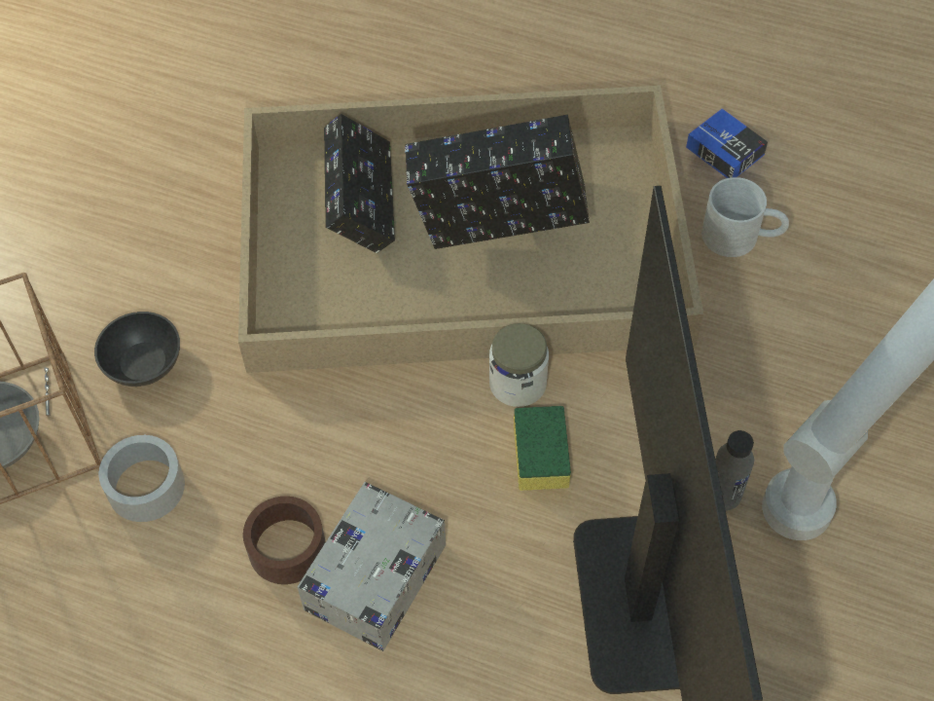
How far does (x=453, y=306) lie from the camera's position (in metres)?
1.91

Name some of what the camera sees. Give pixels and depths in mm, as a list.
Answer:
- jar [519, 365]: 1747 mm
- monitor [666, 523]: 1429 mm

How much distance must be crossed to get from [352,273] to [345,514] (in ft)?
1.34

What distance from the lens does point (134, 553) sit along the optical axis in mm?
1718

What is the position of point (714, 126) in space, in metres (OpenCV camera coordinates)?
(0.361, -0.327, 2.040)

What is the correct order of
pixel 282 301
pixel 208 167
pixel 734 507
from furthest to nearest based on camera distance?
1. pixel 208 167
2. pixel 282 301
3. pixel 734 507

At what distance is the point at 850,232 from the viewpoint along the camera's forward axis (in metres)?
1.97

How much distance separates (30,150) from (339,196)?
1.659 ft

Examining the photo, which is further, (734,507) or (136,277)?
(136,277)

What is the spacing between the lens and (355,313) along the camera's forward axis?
74.91 inches

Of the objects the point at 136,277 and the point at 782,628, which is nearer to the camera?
the point at 782,628

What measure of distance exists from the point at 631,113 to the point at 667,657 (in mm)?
823

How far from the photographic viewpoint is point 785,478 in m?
1.73

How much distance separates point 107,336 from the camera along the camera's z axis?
185.4 cm

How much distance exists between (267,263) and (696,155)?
643 millimetres

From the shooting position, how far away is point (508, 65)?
7.054 ft

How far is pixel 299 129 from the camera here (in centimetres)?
203.8

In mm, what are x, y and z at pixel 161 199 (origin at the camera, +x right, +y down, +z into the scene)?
(-439, -218, 2015)
